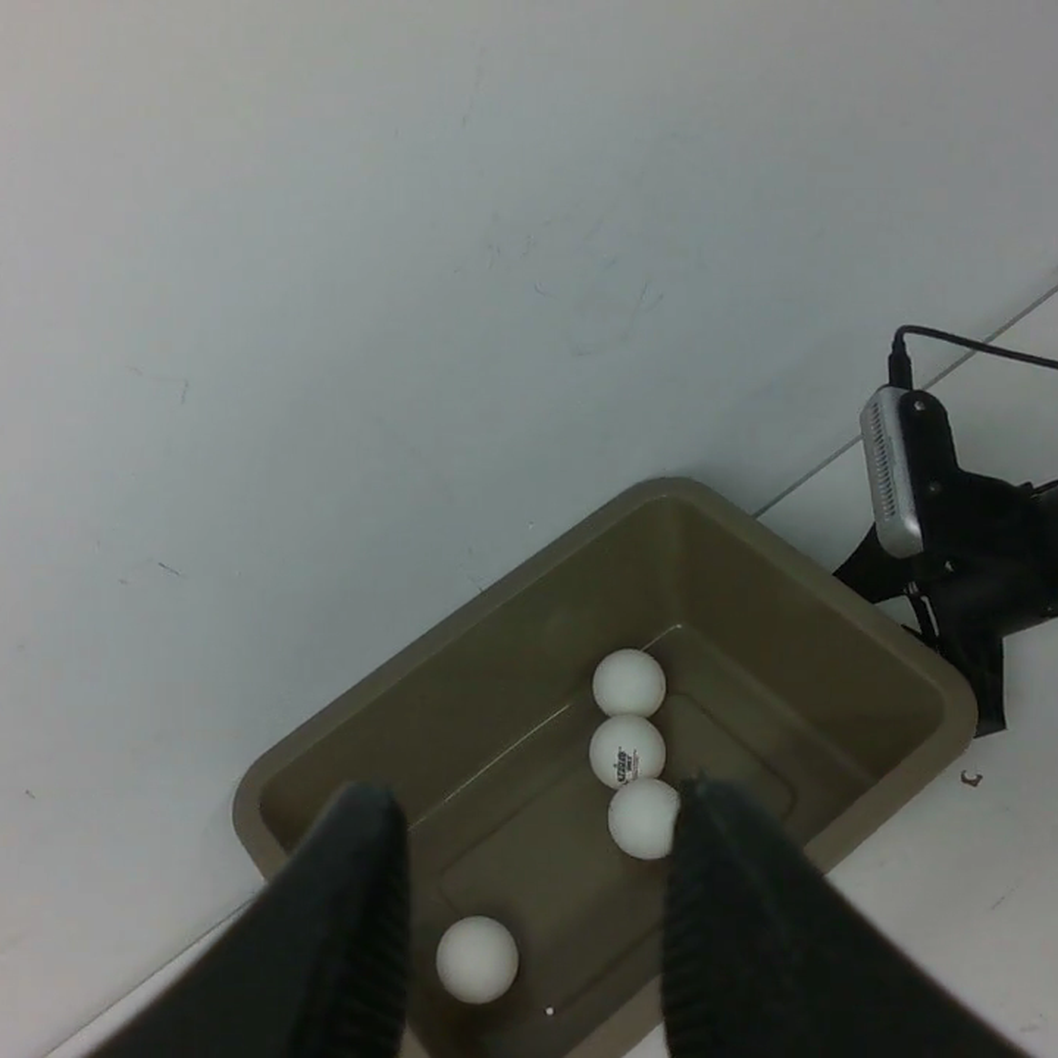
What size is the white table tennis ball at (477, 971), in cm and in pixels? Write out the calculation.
Actual size ~ 4.0 cm
Edges: (477, 916), (477, 1004)
Size in pixels = 1004 - 916 = 88 px
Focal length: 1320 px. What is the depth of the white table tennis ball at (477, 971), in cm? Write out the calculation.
Depth = focal length * actual size / size in pixels = 1320 * 4.0 / 88 = 60.0 cm
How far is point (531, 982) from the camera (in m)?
0.646
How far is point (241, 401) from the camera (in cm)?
52.8
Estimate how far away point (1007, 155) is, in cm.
77.0
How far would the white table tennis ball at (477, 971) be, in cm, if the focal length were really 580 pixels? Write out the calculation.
Depth = focal length * actual size / size in pixels = 580 * 4.0 / 88 = 26.4 cm
